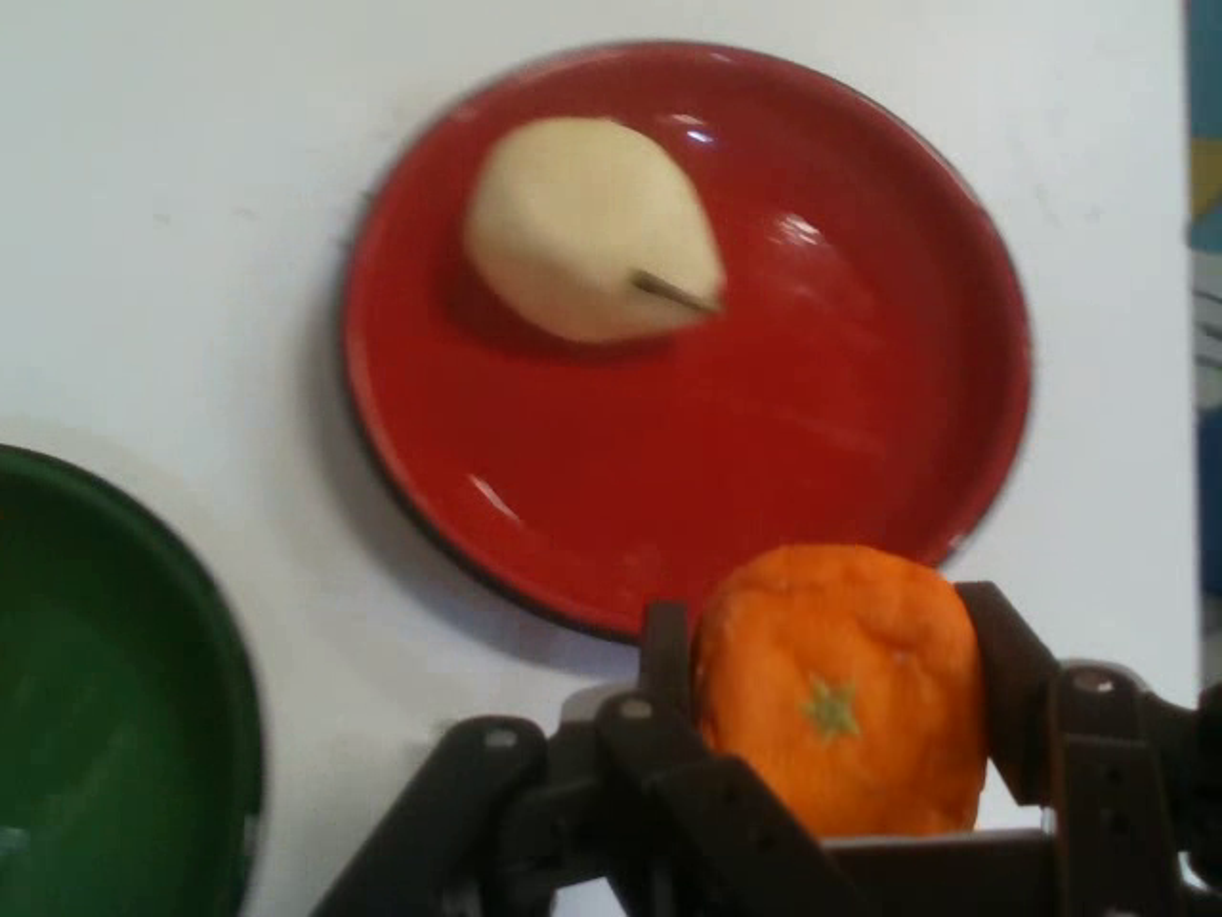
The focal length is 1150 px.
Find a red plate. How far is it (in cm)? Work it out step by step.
Position in the image: (839, 423)
Edges: (355, 407), (1003, 245)
Size in pixels = √((1003 − 355)² + (407 − 245)²) = 668 px
Physical size ≈ 24.1 cm
Distance from the camera = focal length × physical size / size in pixels = 1150 × 24.1 / 668 = 41.5 cm
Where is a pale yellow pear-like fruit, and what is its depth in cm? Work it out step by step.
Position in the image: (585, 228)
Edges: (467, 251), (703, 208)
Size in pixels = √((703 − 467)² + (251 − 208)²) = 240 px
Physical size ≈ 8.3 cm
Distance from the camera = focal length × physical size / size in pixels = 1150 × 8.3 / 240 = 39.8 cm
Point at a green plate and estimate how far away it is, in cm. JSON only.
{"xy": [117, 648], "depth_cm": 35.8}
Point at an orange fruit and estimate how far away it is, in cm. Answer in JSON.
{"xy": [839, 688], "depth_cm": 15.7}
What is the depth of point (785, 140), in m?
0.455
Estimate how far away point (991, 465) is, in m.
0.391
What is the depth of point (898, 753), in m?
0.154
